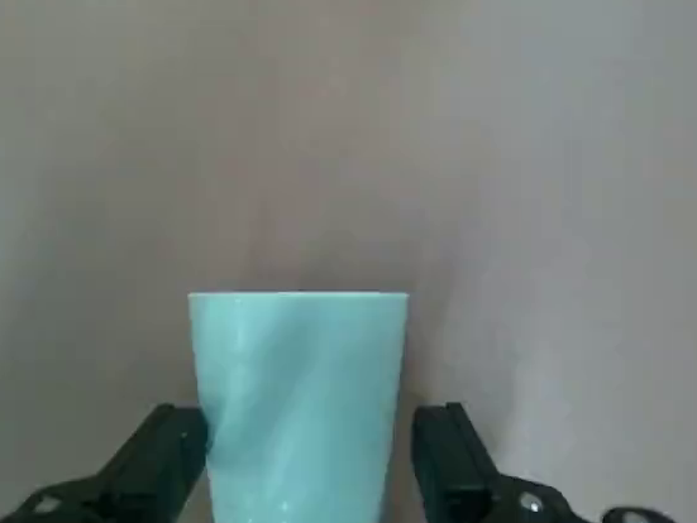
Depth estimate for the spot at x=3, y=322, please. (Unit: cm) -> 22.3
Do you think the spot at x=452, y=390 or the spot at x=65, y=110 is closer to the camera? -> spot at x=452, y=390
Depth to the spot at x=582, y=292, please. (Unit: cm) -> 20.1
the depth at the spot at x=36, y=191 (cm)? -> 23.6
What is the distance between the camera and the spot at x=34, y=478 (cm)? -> 20.6
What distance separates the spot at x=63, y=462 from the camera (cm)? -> 20.6
